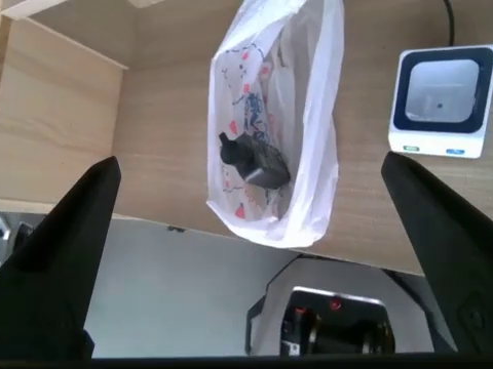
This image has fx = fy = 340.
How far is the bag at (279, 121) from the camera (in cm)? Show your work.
Real size ≈ 17.2 cm
Edges: (207, 119), (333, 124)
Apparent size = sqrt((333 - 207)^2 + (124 - 119)^2) = 126 px
Distance from the camera = focal length * real size / apparent size = 340 * 17.2 / 126 = 46.4 cm
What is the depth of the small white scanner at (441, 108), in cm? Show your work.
Real size ≈ 11.7 cm
Edges: (435, 154), (450, 47)
Apparent size = sqrt((450 - 435)^2 + (154 - 47)^2) = 108 px
Distance from the camera = focal length * real size / apparent size = 340 * 11.7 / 108 = 36.8 cm
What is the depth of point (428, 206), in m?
0.095
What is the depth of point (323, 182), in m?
0.437
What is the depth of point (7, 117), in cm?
57.8
